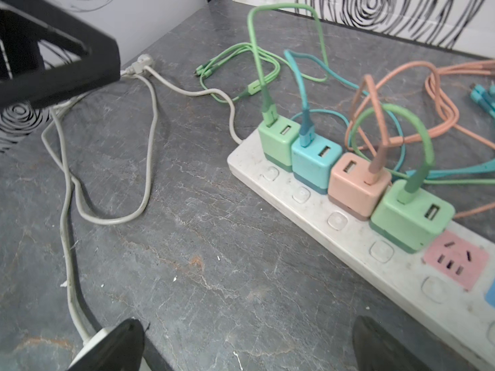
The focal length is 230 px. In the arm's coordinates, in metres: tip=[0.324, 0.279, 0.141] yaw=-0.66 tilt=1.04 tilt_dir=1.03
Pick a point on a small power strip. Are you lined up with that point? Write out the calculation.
Small power strip: at (487, 327)
Going straight down, the gripper lands at: (272, 339)
Error right in the image ≈ 0.150 m
Error up in the image ≈ 0.004 m
Image right, in the arm's axes = (cos(yaw), sin(yaw)) = (cos(-0.66), sin(-0.66)) = (0.790, -0.613)
Image up, in the arm's axes = (-sin(yaw), cos(yaw)) = (0.613, 0.790)
Move = error right × image right + error up × image up = 0.150 × (0.790, -0.613) + 0.004 × (0.613, 0.790) = (0.121, -0.089) m
Target = tip + move = (0.324, 0.279) + (0.121, -0.089) = (0.445, 0.190) m
Length of the move = √(0.121² + (-0.089)²) = 0.150 m
Lined up (within 0.02 m)? 0.150 ≥ 0.02, so no
